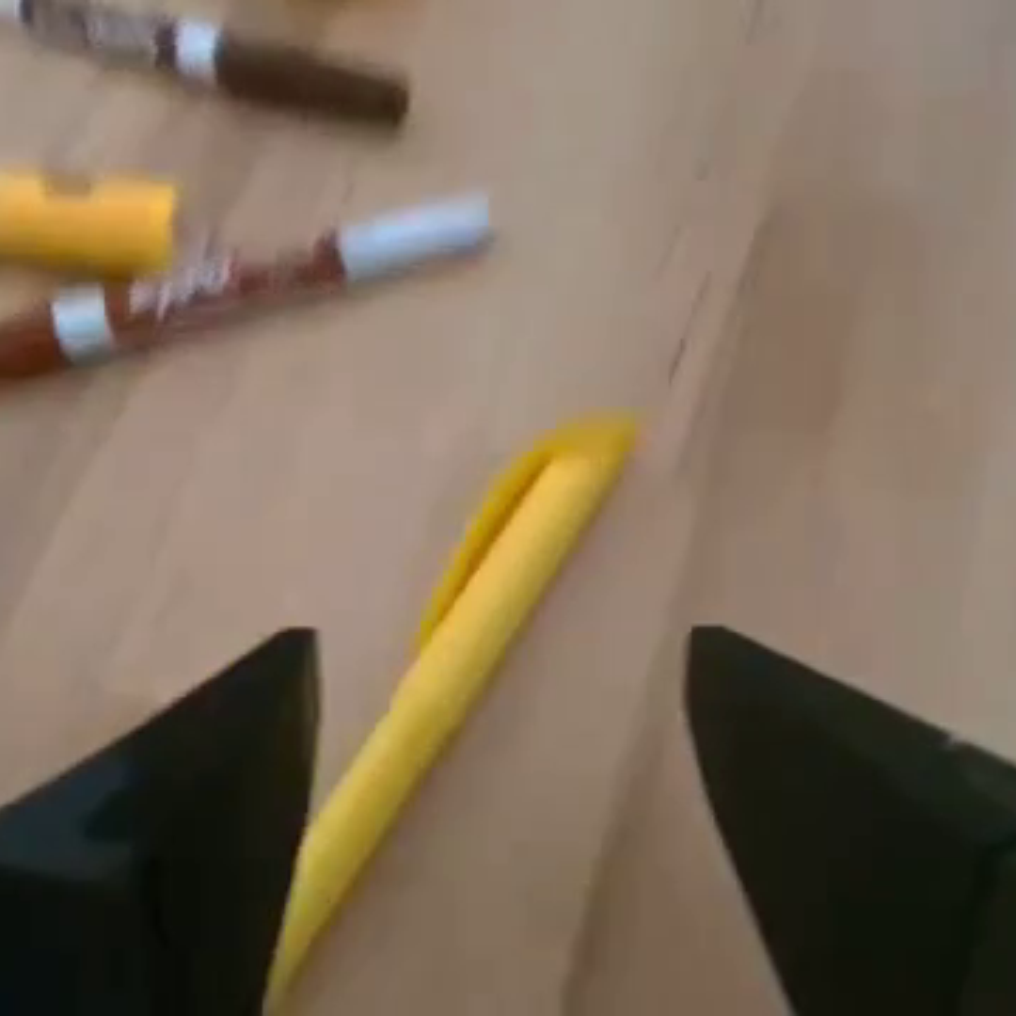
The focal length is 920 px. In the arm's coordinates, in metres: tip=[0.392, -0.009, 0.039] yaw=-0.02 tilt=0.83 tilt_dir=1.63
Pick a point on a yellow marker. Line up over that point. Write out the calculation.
Yellow marker: at (464, 636)
Going straight down, the gripper lands at: (516, 759)
Error right in the picture ≈ -0.007 m
Error up in the picture ≈ 0.018 m
Picture right, in the arm's axes = (cos(yaw), sin(yaw)) = (cos(-0.02), sin(-0.02)) = (1.000, -0.020)
Picture up, in the arm's axes = (-sin(yaw), cos(yaw)) = (0.020, 1.000)
Move = error right × picture right + error up × picture up = -0.007 × (1.000, -0.020) + 0.018 × (0.020, 1.000) = (-0.007, 0.018) m
New position = tip + move = (0.392, -0.009) + (-0.007, 0.018) = (0.385, 0.009) m
Length of the move = √((-0.007)² + 0.018²) = 0.019 m
Lined up before moving (within 0.02 m)? 0.019 < 0.02, so yes
